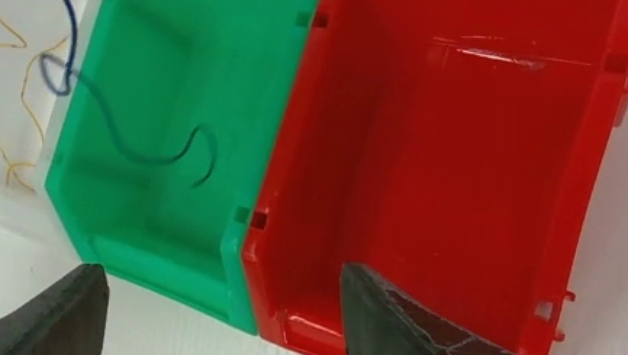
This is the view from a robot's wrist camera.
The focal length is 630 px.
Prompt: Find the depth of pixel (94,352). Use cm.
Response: 13

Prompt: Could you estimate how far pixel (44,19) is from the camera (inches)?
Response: 16

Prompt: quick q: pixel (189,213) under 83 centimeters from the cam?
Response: yes

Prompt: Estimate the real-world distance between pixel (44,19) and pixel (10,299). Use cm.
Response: 19

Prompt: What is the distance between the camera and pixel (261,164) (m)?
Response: 0.27

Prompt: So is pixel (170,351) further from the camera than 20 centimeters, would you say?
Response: yes

